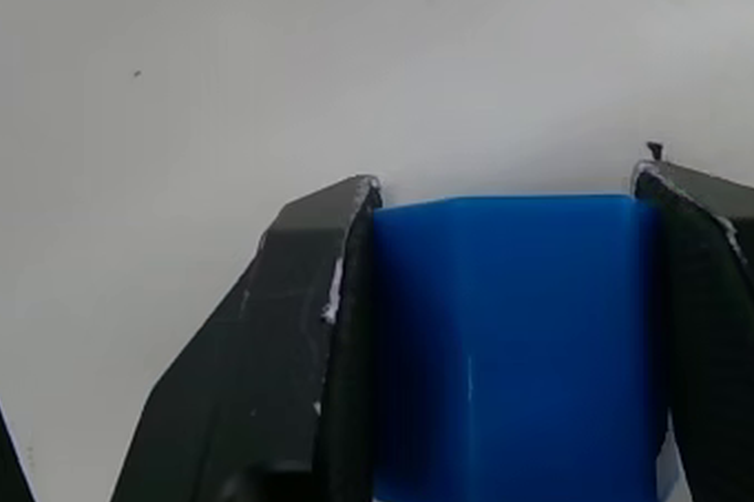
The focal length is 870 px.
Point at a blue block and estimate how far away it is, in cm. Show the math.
Pixel: (511, 419)
Edge pixels: (379, 368), (651, 360)
Size in pixels = sqrt((651 - 379)^2 + (368 - 360)^2) = 272 px
Actual size: about 2.6 cm
Distance = focal length * actual size / size in pixels = 870 * 2.6 / 272 = 8.3 cm
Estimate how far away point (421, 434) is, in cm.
8.0
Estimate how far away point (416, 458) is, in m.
0.081
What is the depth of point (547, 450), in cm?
7.6
